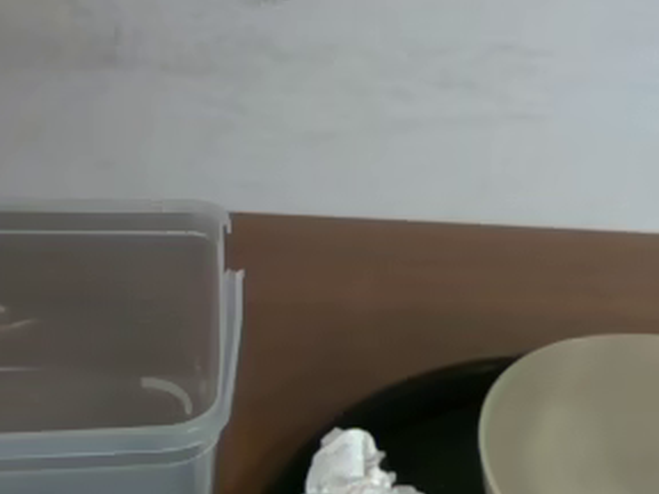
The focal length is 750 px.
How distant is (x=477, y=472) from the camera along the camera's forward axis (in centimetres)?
35.3

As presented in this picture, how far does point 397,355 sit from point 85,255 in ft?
0.62

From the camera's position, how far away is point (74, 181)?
0.62m

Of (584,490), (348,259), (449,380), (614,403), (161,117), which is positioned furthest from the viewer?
(161,117)

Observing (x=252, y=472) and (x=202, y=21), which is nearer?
(x=252, y=472)

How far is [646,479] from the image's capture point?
353 mm

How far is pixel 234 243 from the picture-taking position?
578 mm

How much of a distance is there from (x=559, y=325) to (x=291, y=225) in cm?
23.2

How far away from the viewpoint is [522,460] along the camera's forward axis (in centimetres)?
31.8

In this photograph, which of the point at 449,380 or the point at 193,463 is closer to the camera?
the point at 193,463

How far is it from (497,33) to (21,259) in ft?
1.26

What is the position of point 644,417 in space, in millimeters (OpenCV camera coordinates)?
(163, 88, 374)

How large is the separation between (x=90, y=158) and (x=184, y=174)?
0.08 meters

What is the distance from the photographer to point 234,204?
0.64 metres

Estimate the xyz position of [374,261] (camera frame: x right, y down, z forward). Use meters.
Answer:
(0.034, 0.012, 0.562)

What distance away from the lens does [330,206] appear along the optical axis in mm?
636

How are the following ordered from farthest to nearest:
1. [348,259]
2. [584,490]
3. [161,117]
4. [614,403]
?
[161,117] → [348,259] → [614,403] → [584,490]

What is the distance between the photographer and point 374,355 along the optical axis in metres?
0.45

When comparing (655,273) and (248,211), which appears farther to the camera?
(248,211)

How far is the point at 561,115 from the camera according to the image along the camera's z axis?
1.982ft

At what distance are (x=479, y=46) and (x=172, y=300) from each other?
32.7 cm

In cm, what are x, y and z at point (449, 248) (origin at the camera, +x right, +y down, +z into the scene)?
(9.6, 0.2, 59.5)

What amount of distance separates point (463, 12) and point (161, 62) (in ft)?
0.76
